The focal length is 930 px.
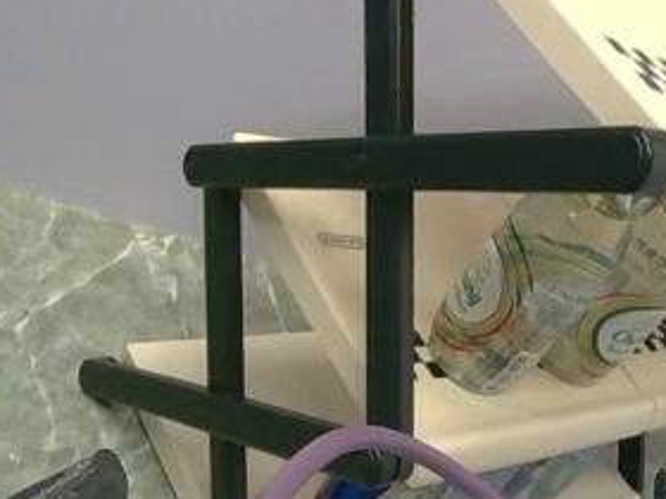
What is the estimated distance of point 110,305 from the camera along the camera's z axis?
769mm

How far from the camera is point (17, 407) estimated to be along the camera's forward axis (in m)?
0.654

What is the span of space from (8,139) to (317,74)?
0.835 feet

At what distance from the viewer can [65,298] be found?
751 millimetres

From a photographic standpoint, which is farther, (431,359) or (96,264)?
(96,264)

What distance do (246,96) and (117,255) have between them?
0.173 meters

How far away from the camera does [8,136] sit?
2.594 ft

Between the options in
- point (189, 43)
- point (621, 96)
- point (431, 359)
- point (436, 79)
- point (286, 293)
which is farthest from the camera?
point (286, 293)

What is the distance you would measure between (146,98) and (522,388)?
1.341 ft

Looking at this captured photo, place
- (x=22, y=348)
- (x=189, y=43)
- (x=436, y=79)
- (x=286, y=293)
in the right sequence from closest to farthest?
(x=22, y=348)
(x=189, y=43)
(x=436, y=79)
(x=286, y=293)

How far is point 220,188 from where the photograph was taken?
1.880 feet

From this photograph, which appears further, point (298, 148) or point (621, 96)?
point (298, 148)

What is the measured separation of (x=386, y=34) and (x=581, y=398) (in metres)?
0.262

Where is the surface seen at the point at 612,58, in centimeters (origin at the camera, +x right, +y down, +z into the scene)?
(11.8, -8.0, 39.3)

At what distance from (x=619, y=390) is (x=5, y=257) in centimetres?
47.6

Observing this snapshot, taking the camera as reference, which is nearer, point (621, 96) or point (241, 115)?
point (621, 96)

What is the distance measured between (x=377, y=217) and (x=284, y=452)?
0.492 ft

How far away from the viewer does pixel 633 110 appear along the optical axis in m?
0.372

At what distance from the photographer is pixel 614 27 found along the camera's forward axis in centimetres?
43.3

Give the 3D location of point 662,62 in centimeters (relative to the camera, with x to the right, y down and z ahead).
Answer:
(15.6, -8.8, 44.0)

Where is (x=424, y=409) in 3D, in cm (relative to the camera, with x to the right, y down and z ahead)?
(5.0, 8.7, 49.4)

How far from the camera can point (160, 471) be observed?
2.197 feet

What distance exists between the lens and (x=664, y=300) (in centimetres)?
54.6
